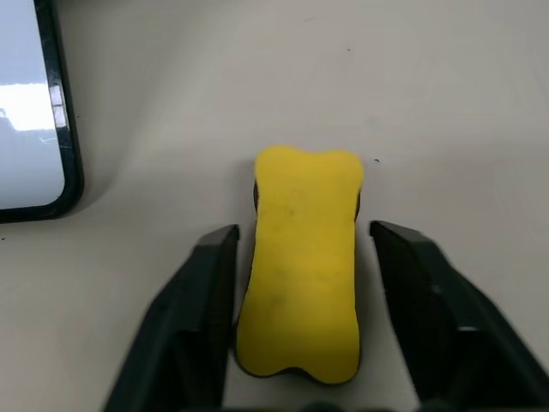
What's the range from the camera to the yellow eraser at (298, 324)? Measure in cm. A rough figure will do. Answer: 9 cm
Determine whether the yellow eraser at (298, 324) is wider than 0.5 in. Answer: Yes
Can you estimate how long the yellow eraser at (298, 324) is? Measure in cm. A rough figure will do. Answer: 6 cm
